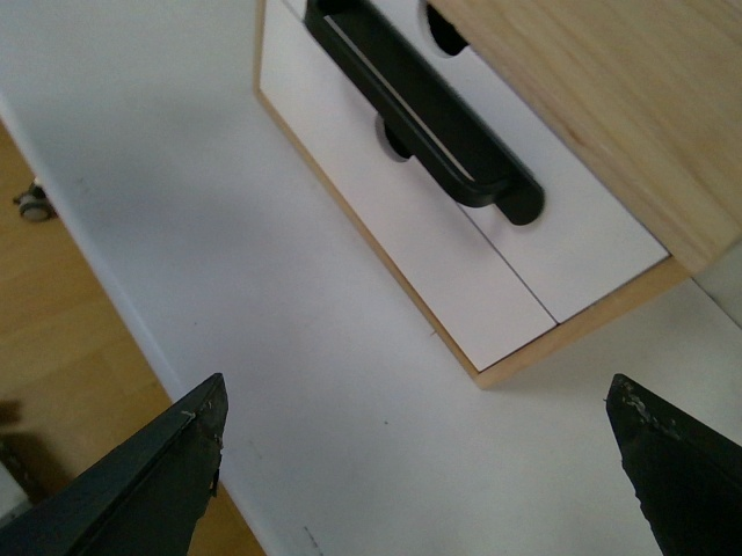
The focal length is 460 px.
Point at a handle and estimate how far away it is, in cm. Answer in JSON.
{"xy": [423, 112], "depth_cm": 24.9}
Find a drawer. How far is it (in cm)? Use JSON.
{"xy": [482, 304], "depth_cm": 31.2}
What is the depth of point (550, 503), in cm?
34.1
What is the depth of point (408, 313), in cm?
38.0
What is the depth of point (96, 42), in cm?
43.0
